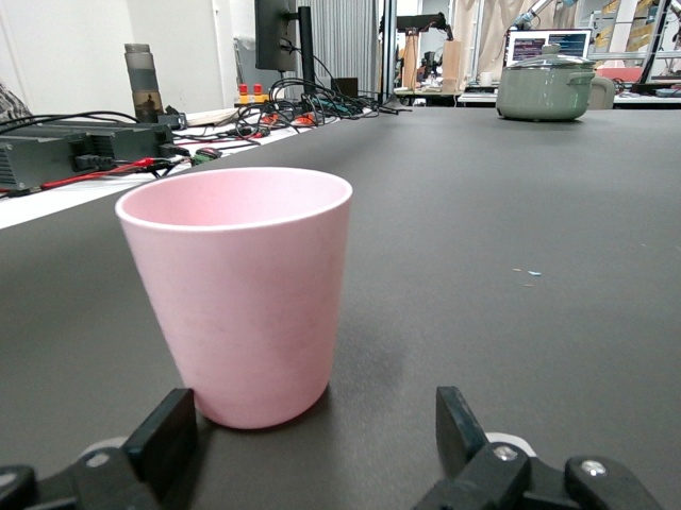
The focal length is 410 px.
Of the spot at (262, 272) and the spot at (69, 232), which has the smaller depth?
the spot at (262, 272)
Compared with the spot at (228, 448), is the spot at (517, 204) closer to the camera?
no
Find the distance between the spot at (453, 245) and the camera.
31.1 centimeters
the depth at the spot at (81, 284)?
25.7 centimeters
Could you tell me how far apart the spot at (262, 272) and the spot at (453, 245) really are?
22.7 centimeters
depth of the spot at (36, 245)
31.9 centimeters
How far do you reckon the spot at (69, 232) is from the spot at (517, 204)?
41.1 centimeters
